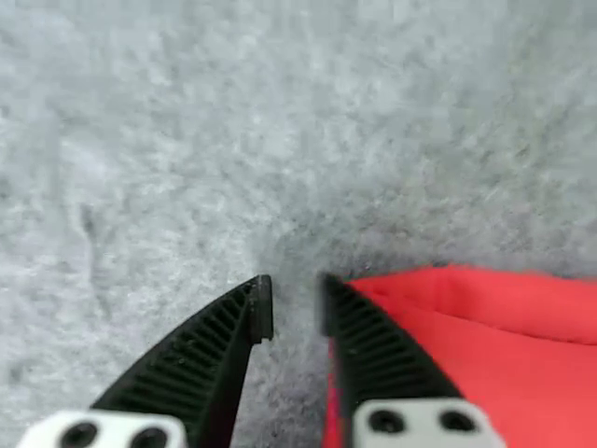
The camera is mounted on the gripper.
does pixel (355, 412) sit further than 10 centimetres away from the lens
no
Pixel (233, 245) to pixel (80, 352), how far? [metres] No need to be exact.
0.06 metres
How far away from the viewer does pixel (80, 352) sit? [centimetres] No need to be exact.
13 centimetres
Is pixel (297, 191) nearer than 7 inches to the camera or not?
yes
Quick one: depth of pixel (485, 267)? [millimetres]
135 millimetres
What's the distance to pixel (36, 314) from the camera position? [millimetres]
127 millimetres
